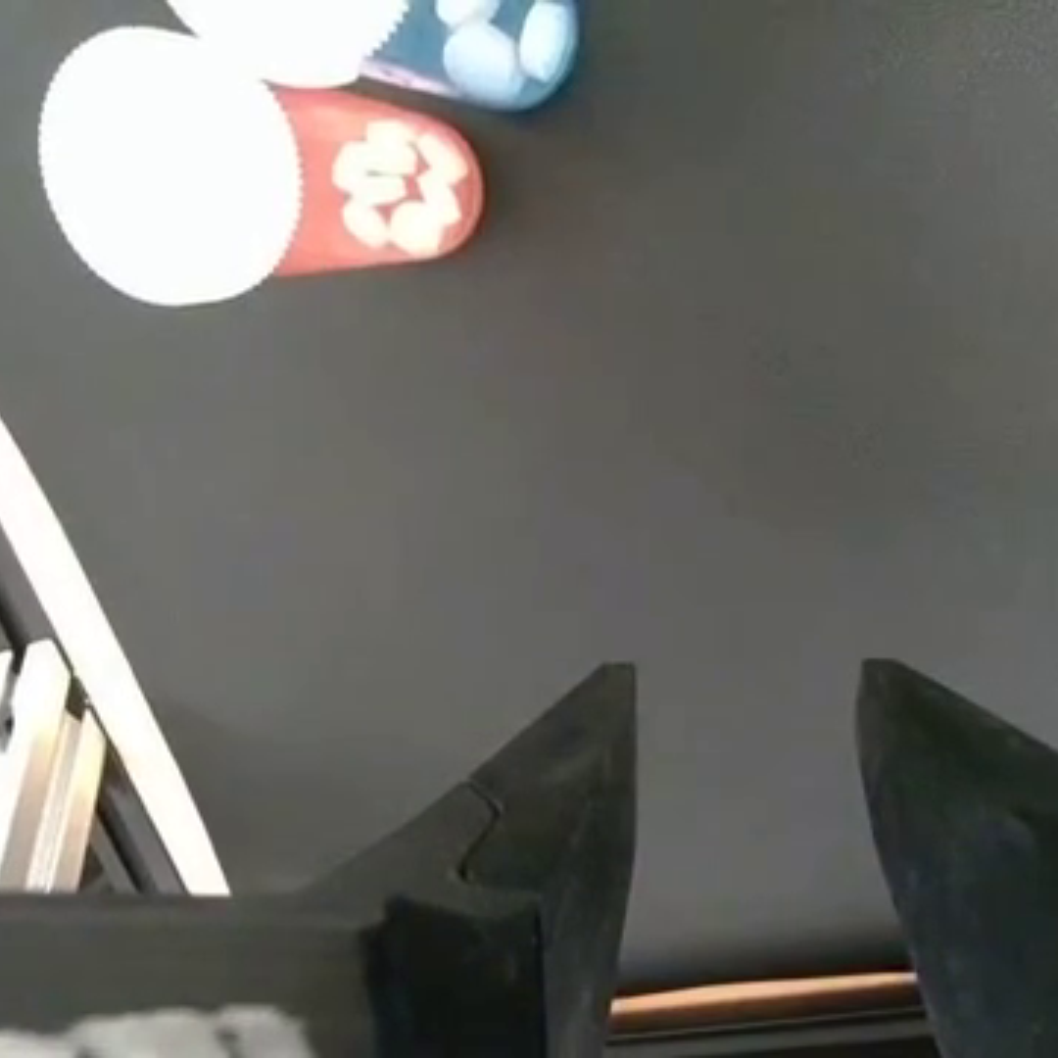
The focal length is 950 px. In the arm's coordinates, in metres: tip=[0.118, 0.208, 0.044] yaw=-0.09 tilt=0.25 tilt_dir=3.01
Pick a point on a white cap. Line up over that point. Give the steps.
White cap: pixel (168, 142)
Spot straight below the gripper: (798, 538)
Error right in the picture ≈ -0.061 m
Error up in the picture ≈ 0.059 m
Picture right, in the arm's axes = (cos(yaw), sin(yaw)) = (cos(-0.09), sin(-0.09)) = (0.996, -0.090)
Picture up, in the arm's axes = (-sin(yaw), cos(yaw)) = (0.090, 0.996)
Move = error right × picture right + error up × picture up = -0.061 × (0.996, -0.090) + 0.059 × (0.090, 0.996) = (-0.055, 0.064) m
Target = tip + move = (0.118, 0.208) + (-0.055, 0.064) = (0.063, 0.272) m
Length of the move = √((-0.055)² + 0.064²) = 0.084 m
Lined up before the move (within 0.02 m)? 0.084 ≥ 0.02, so no
